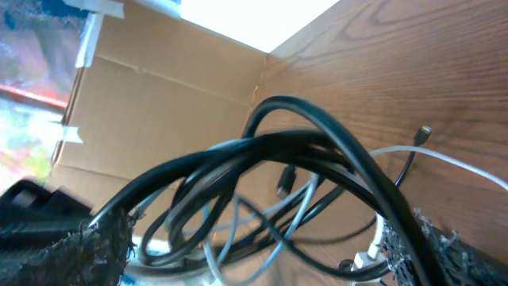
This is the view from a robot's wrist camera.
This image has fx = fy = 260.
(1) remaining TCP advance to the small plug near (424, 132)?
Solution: 19.8 centimeters
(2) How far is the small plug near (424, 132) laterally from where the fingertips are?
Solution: Right 19.5 centimeters
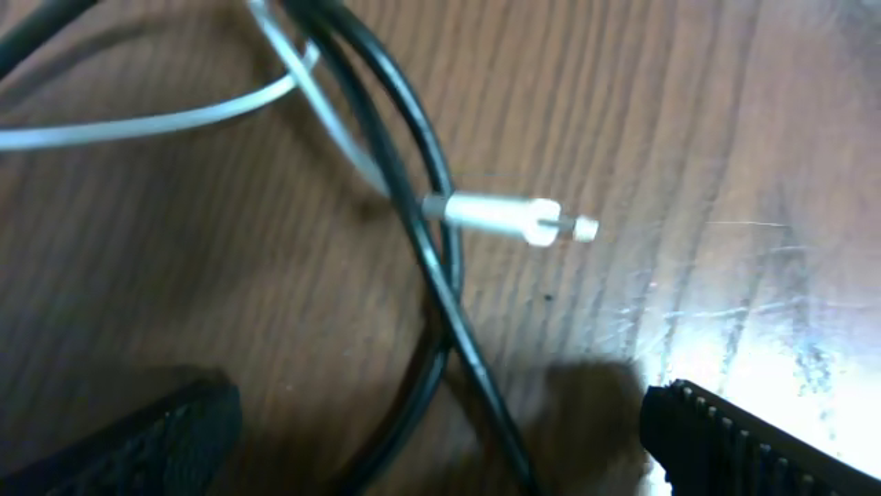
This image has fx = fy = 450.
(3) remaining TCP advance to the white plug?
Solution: 1.3 centimeters
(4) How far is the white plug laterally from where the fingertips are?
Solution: Right 1.3 centimeters
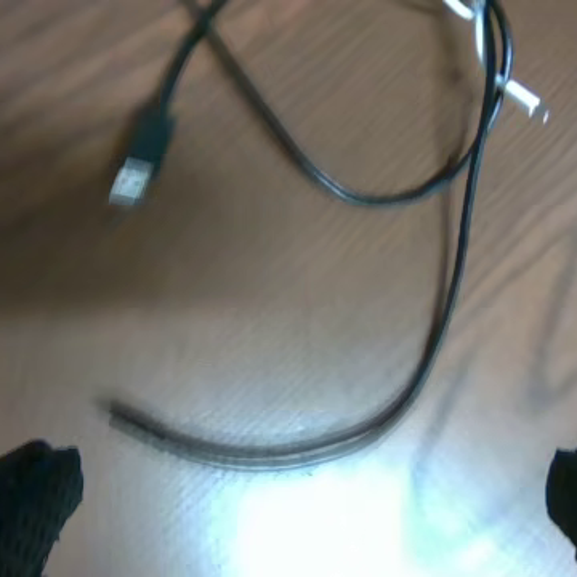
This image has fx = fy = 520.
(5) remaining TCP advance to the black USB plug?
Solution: 15.9 centimeters
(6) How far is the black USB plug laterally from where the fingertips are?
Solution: Left 7.1 centimeters
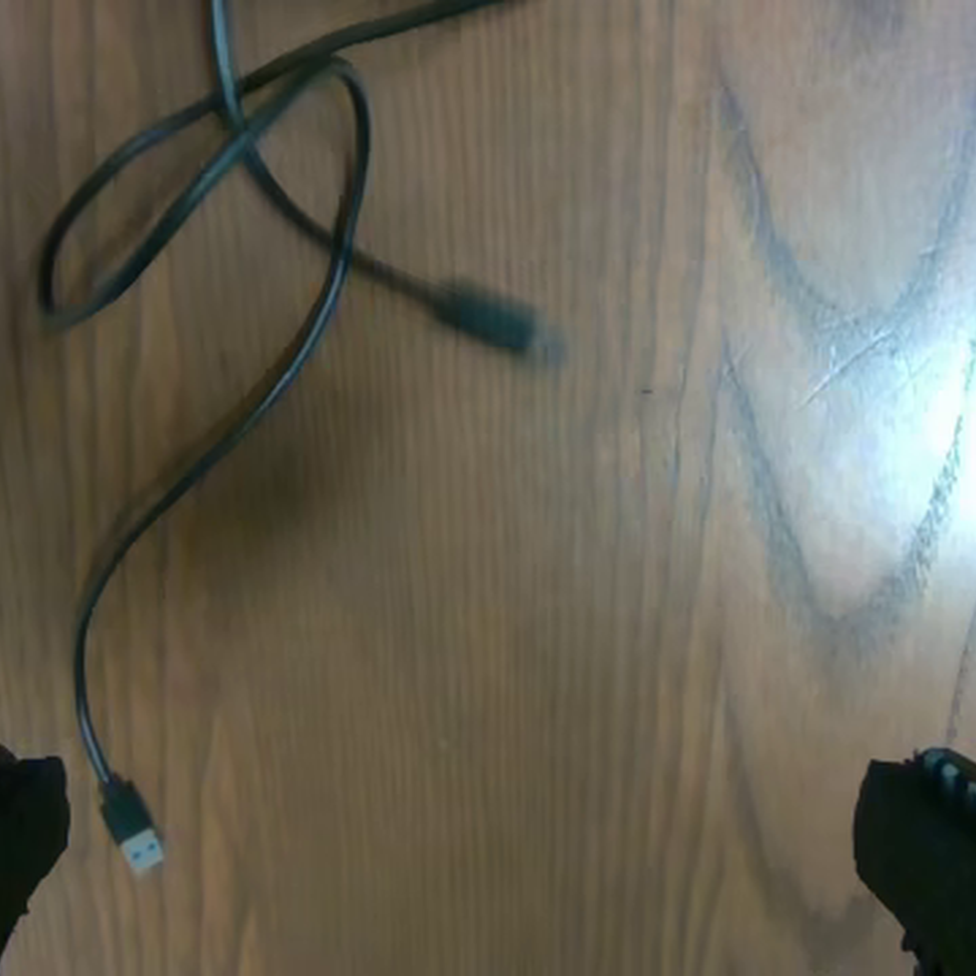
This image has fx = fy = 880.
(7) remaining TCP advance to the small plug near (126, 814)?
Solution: 18.3 centimeters
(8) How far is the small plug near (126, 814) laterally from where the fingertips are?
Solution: Left 13.5 centimeters
